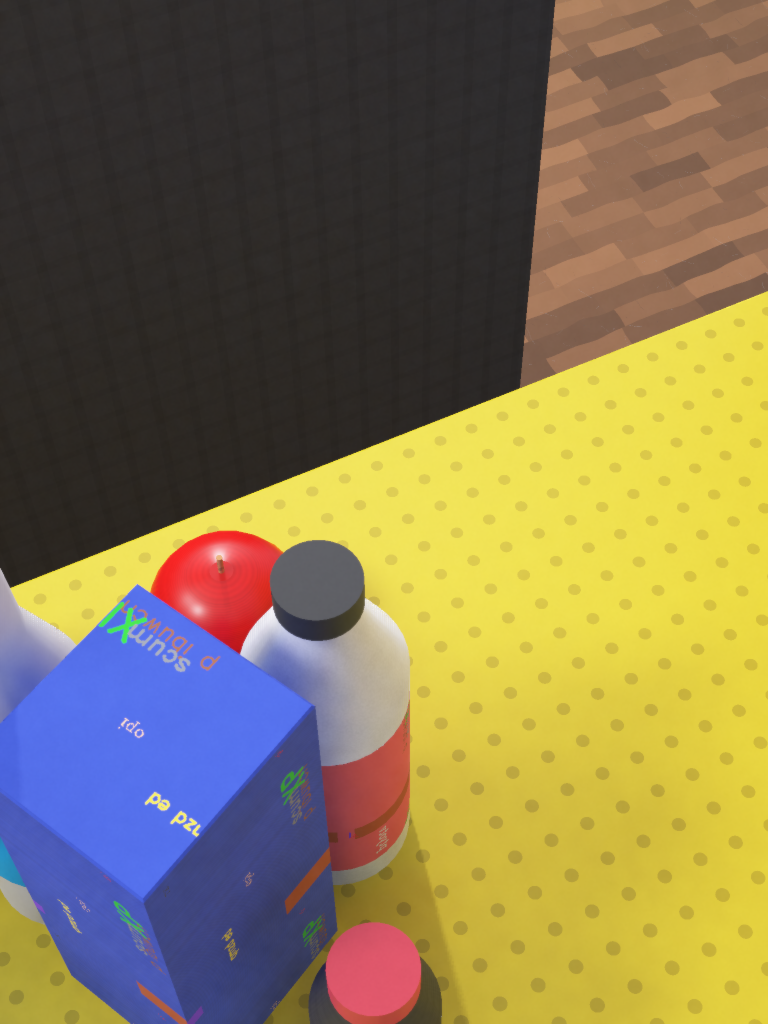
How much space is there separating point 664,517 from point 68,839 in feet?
1.222

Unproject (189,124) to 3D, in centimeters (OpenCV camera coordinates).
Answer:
(-11.2, -22.4, 95.4)

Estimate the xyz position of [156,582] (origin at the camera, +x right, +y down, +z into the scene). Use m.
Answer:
(-0.094, 0.029, 0.682)

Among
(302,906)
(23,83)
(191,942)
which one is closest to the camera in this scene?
(191,942)

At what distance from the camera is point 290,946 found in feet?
1.977

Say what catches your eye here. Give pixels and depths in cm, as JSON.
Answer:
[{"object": "bottle", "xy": [348, 697], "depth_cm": 54.4}]

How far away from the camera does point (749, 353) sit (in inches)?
31.83

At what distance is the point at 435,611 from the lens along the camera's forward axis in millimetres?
728

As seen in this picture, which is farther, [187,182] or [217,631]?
[187,182]

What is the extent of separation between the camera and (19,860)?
534mm

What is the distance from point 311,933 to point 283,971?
0.056 ft

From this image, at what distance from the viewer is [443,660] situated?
71.5 centimetres

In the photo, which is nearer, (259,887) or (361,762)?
(259,887)

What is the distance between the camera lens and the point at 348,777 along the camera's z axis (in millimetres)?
577

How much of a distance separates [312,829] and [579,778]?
0.169 metres

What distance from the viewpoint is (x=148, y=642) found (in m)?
0.502

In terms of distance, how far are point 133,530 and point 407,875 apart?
62.4 cm

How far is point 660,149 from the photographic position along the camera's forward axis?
2123 mm
